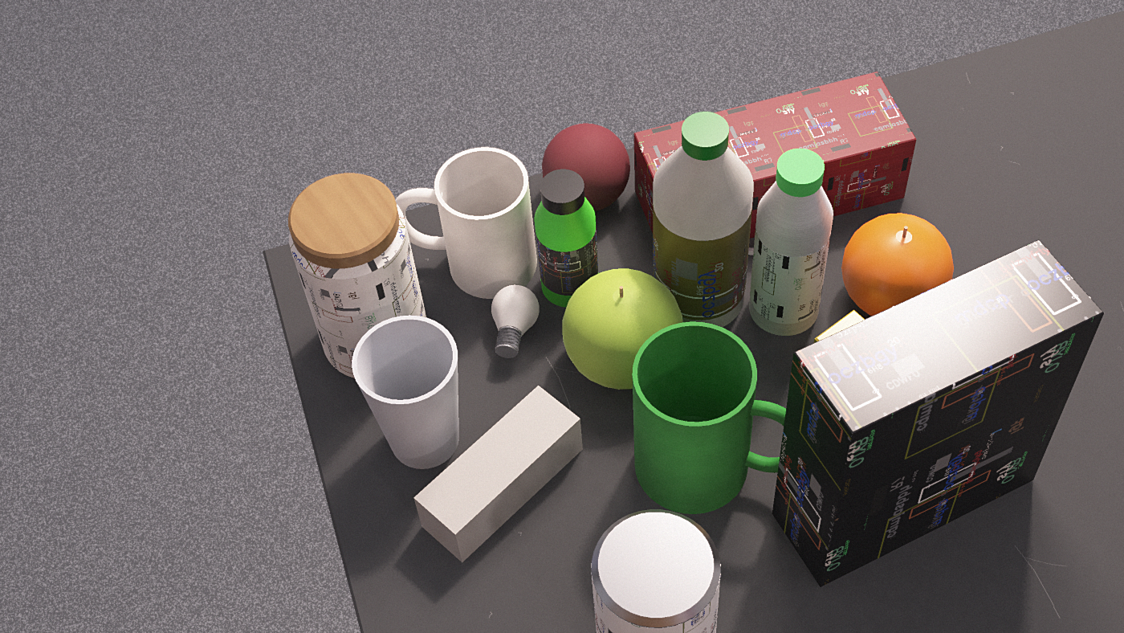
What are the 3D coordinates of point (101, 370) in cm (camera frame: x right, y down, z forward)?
(-67.3, 7.9, 217.9)

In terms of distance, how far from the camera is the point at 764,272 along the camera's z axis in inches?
40.18

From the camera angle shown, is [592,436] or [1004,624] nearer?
[1004,624]

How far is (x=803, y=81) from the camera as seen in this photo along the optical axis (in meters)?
2.436

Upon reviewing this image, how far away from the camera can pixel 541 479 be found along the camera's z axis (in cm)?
100.0

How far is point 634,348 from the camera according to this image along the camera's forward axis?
99.3 cm

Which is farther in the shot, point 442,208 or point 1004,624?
point 442,208

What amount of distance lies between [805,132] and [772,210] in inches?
5.30

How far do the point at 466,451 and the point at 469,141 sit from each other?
1.469 m

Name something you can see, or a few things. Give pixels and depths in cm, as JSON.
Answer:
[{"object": "mug", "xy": [696, 391], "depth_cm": 100.3}]

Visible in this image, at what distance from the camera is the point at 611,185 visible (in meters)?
1.101

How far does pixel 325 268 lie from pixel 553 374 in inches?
7.53

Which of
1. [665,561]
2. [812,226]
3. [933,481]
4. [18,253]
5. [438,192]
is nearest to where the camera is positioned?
[665,561]

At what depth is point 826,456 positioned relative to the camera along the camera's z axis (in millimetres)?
848

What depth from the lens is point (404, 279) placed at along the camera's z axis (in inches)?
39.19

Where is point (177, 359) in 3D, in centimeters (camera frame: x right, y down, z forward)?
(-56.4, 6.3, 218.3)

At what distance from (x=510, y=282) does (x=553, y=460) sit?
15.6cm

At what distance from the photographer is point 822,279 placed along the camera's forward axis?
1035mm
